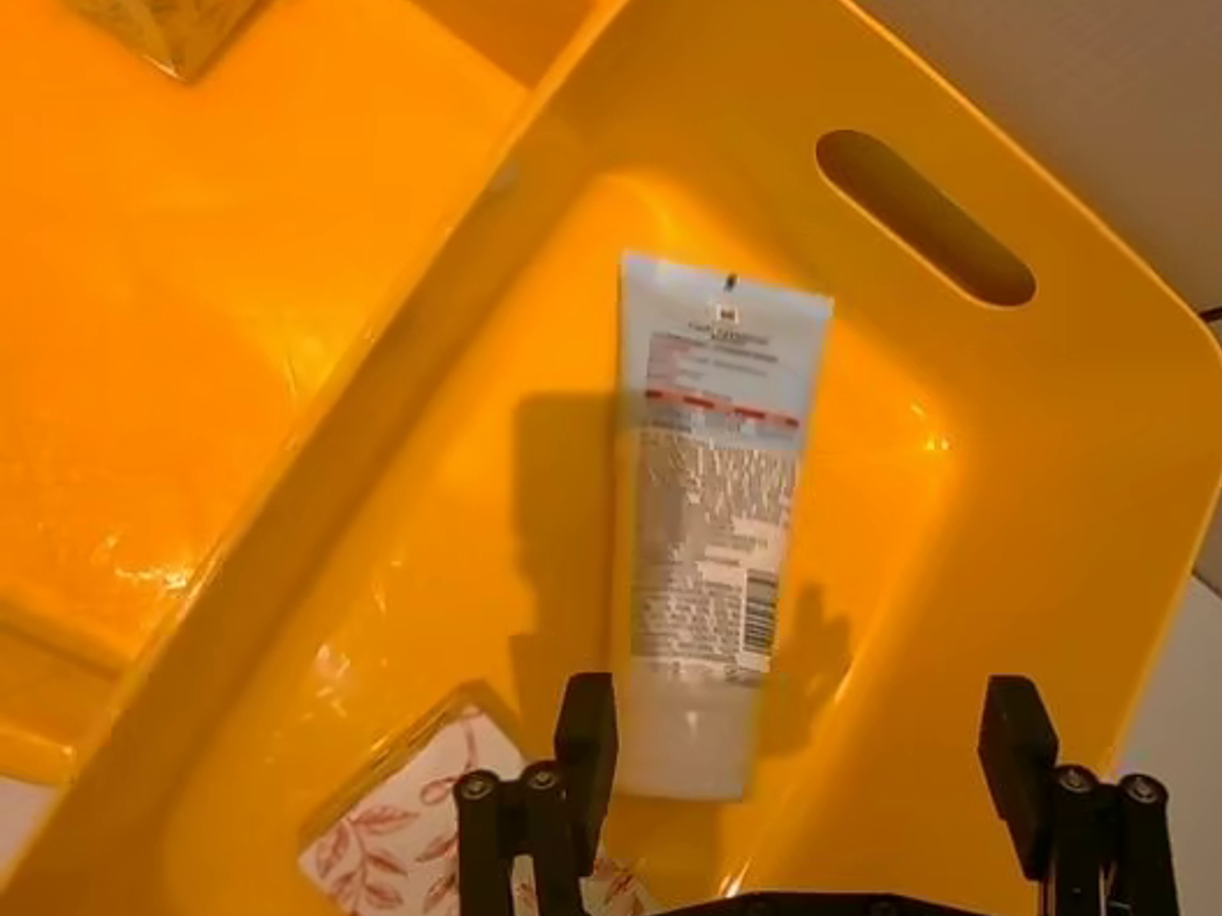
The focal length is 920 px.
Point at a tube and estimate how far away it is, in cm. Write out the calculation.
Location: (703, 525)
Opposite edges: (653, 795), (728, 274)
Size in the image = √((728 - 653)² + (795 - 274)²) = 526 px
Physical size ≈ 16.8 cm
Distance = focal length · physical size / size in the image = 920 · 16.8 / 526 = 29.4 cm
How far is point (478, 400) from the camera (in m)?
0.29
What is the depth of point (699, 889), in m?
0.32
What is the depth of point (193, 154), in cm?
26.5
